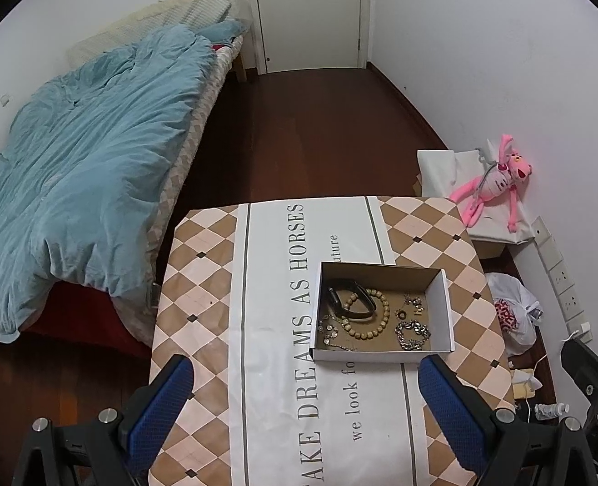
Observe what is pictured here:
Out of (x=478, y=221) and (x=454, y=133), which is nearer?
(x=478, y=221)

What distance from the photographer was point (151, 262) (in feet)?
1.72

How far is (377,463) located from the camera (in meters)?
0.27

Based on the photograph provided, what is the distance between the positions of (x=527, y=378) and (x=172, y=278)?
985mm

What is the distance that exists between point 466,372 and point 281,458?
297mm

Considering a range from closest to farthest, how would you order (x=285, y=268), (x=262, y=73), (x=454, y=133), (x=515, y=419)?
(x=515, y=419), (x=285, y=268), (x=454, y=133), (x=262, y=73)

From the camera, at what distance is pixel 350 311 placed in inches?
14.74

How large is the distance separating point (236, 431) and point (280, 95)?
200.5 centimetres

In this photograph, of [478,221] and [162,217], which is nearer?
[162,217]

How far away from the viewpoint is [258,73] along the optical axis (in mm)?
2105

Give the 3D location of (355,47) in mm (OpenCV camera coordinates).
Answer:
(464, -1710, 1950)

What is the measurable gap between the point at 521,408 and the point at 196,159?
5.970 ft

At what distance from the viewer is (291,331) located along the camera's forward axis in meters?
0.39

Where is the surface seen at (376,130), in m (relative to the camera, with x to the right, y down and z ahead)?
(0.440, -0.660, 1.475)

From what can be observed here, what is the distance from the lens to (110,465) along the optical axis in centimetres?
4.0

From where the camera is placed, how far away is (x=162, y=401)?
76 mm

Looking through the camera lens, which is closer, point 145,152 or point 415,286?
point 415,286

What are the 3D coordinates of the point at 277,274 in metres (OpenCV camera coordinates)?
(-0.035, 0.051, 0.448)

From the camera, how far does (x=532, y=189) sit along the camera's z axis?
0.69m

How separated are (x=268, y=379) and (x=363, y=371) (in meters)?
0.13

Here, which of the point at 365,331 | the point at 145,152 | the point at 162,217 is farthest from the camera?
the point at 162,217

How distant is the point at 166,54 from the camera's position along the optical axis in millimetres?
1010

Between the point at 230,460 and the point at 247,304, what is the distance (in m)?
0.24
